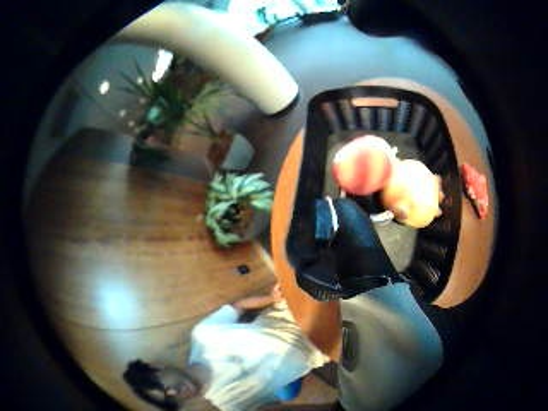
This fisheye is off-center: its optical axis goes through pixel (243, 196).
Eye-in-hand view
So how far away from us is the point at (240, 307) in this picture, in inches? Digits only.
23.2
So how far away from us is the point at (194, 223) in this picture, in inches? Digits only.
45.2
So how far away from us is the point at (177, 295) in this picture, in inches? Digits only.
22.2
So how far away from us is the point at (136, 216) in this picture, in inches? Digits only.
33.1
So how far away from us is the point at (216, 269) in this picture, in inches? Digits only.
33.5
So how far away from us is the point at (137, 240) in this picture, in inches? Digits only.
27.6
